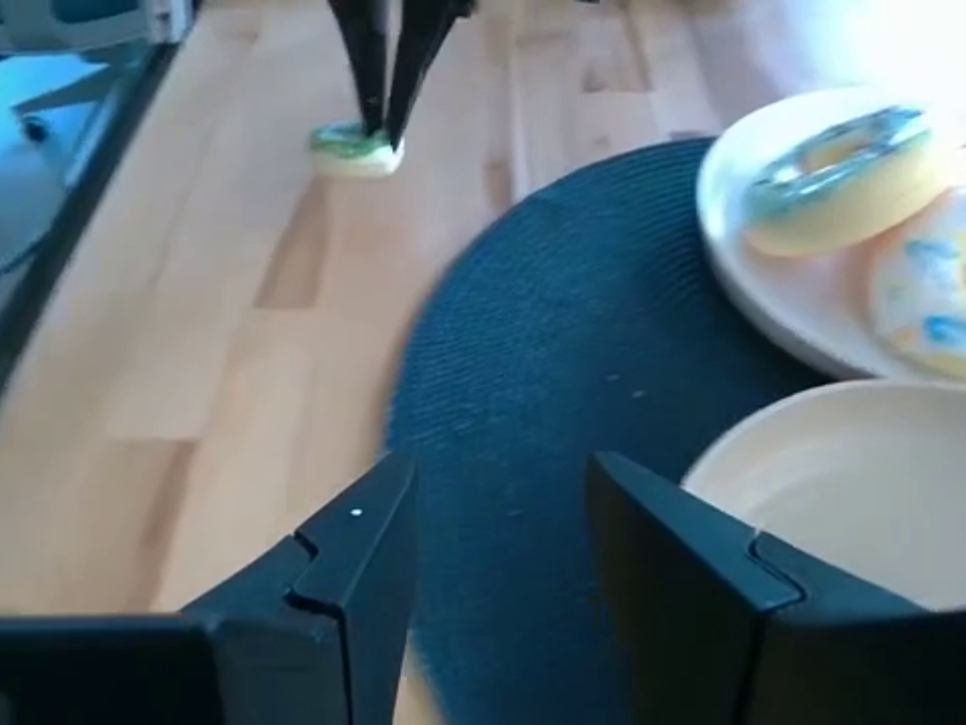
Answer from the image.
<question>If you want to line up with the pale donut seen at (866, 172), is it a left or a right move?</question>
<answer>right</answer>
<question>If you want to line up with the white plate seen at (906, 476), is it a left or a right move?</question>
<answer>right</answer>
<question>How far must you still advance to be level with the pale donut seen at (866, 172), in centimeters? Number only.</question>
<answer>16.2</answer>
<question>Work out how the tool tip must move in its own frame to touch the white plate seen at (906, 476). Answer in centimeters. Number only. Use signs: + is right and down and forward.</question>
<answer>(15.4, 6.4, 10.9)</answer>
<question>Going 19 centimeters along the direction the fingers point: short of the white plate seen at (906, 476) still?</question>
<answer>nope</answer>
